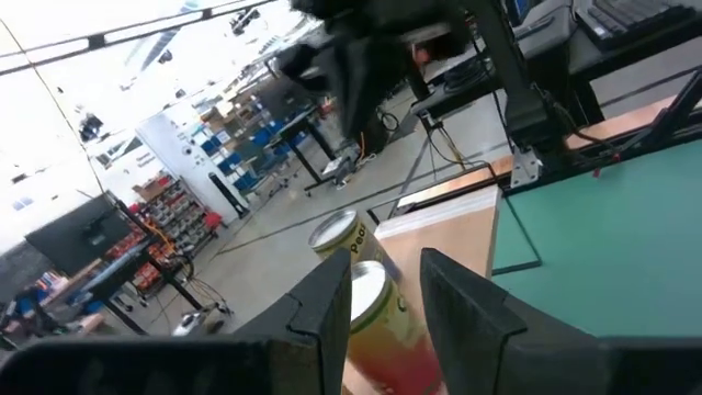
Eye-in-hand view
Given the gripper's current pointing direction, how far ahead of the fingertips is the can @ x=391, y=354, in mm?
104 millimetres
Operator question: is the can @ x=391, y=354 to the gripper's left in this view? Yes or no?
no
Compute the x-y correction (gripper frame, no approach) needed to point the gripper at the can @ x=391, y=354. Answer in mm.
16 millimetres to the right, then 134 millimetres down
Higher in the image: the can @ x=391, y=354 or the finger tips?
the finger tips
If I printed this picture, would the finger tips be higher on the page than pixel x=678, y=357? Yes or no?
yes
